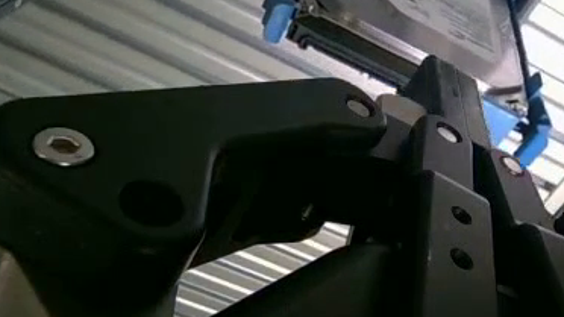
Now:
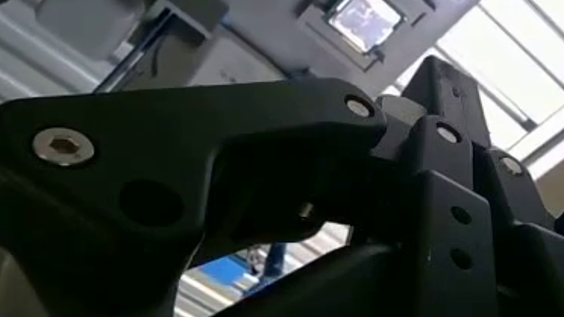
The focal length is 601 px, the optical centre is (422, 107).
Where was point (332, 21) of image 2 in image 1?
out of view
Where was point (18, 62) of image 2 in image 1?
[187, 18]
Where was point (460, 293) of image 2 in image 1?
on the gripper
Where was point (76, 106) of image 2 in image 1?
on the gripper
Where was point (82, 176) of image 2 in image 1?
on the gripper
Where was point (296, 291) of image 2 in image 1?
on the gripper
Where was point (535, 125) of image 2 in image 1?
out of view
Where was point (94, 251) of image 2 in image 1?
on the gripper
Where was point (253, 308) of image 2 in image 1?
on the gripper
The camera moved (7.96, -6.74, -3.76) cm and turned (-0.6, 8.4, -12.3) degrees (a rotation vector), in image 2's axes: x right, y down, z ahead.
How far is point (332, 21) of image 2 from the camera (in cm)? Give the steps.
Match in image 1: out of view, so can't triangulate
Depth ≈ 35.8 cm
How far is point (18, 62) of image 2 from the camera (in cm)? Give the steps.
Match in image 1: (187, 18)
Lens distortion: small
With the camera's turn undone = (187, 18) rotated by (0.6, -8.4, 12.3) degrees = (106, -56)
Parallax in y = -56 − 62 = -118 px
Pixels from centre = -56 − 107 = -163 px
Depth = (focal length × move down − pixels from centre × move ahead) ÷ parallax = (601 × (-6.74) − (-163) × (-3.76)) ÷ (-118) = (-4050.74 − 612.88) ÷ (-118) = -4663.62 ÷ (-118) = 39.5 cm
